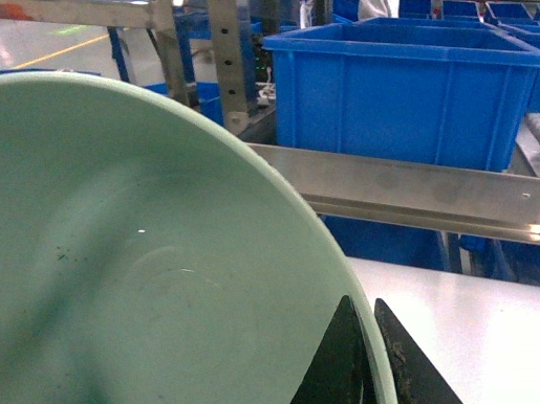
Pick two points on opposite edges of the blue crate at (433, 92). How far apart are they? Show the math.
True size: about 34.6 cm
Opposite edges: (275, 74), (526, 103)
Size in the image = sqrt((526 - 275)^2 + (103 - 74)^2) = 253 px
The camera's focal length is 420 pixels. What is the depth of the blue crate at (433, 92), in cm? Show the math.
Depth = focal length * true size / size in the image = 420 * 34.6 / 253 = 57.4 cm
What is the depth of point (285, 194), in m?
0.070
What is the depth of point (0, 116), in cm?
7.1
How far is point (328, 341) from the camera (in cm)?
7.8
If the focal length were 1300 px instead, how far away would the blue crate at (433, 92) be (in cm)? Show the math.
Depth = focal length * true size / size in the image = 1300 * 34.6 / 253 = 177.8 cm
